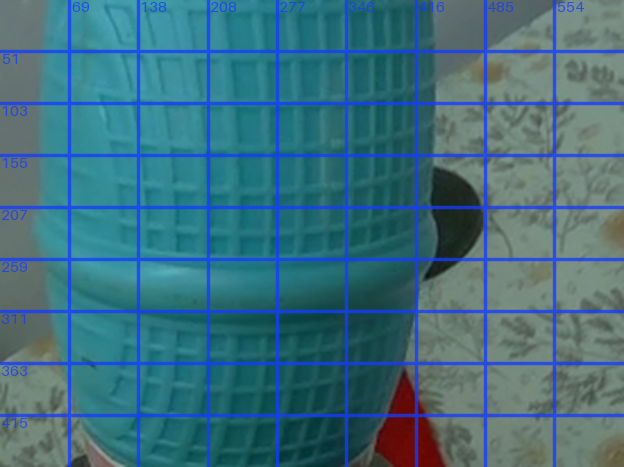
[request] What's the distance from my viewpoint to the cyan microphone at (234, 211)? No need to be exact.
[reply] 0.09 m.
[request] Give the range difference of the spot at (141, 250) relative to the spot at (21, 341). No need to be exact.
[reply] -0.70 m.
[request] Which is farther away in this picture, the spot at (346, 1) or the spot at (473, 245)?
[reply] The spot at (473, 245).
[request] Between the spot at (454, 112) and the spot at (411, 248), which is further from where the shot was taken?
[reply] The spot at (454, 112).
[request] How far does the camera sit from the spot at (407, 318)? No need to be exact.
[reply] 0.11 m.
